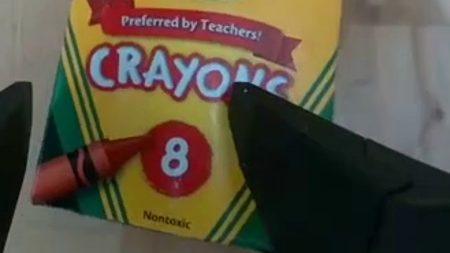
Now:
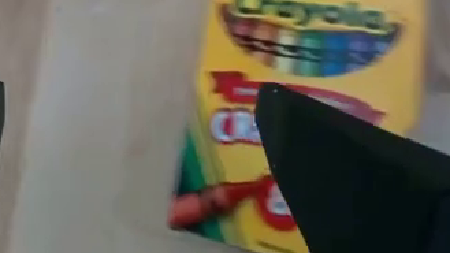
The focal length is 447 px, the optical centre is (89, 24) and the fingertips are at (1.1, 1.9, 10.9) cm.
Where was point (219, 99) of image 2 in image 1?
[99, 32]
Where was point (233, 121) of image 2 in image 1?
[116, 60]
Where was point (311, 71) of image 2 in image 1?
out of view
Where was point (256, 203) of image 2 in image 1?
[143, 164]
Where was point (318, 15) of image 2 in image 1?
out of view
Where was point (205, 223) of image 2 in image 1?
[80, 196]
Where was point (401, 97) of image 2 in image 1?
[320, 21]
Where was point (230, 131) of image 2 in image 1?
[112, 74]
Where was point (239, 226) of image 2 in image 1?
[122, 195]
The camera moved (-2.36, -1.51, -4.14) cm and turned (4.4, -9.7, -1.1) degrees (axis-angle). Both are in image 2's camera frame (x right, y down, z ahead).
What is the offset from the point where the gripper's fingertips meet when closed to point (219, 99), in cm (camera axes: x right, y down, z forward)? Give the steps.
Same point in image 1: (99, 32)
Lens distortion: small
Without the rotation = (99, 32) rotated by (-4.4, 9.7, 1.1) degrees = (175, 68)
Shift in x = 175 - 219 = -44 px
Pixels from centre = 175 - 89 = 86 px
Depth = (focal length * move right - pixels from centre * move ahead) / shift = (447 * (-2.36) - 86 * (-4.14)) / (-44) = (-1054.92 - (-356.04)) / (-44) = -698.88 / (-44) = 15.9 cm
Right of the camera = (x - centre x) * depth / focal length = (219 - 89) * 15.9 / 447 = 4.6 cm
Down from the camera = (y - centre y) * depth / focal length = (99 - 24) * 15.9 / 447 = 2.7 cm
Offset = (right, down, depth) - fingertips = (4.6, 2.7, 15.9) - (1.1, 1.9, 10.9) = (3.5, 0.8, 5.0) cm
Is that point where the fingertips would close? no
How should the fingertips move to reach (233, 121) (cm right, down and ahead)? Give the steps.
Same point in image 1: (116, 60)
Lens distortion: small
Without the rotation = (116, 60) rotated by (-4.4, 9.7, 1.1) degrees = (193, 98)
Shift in x = 193 - 233 = -40 px
Pixels from centre = 193 - 89 = 104 px
Depth = (focal length * move right - pixels from centre * move ahead) / shift = (447 * (-2.36) - 104 * (-4.14)) / (-40) = (-1054.92 - (-430.56)) / (-40) = -624.36 / (-40) = 15.6 cm
Right of the camera = (x - centre x) * depth / focal length = (233 - 89) * 15.6 / 447 = 5.0 cm
Down from the camera = (y - centre y) * depth / focal length = (121 - 24) * 15.6 / 447 = 3.4 cm
Offset = (right, down, depth) - fingertips = (5.0, 3.4, 15.6) - (1.1, 1.9, 10.9) = (3.9, 1.5, 4.7) cm
Is that point where the fingertips would close? no
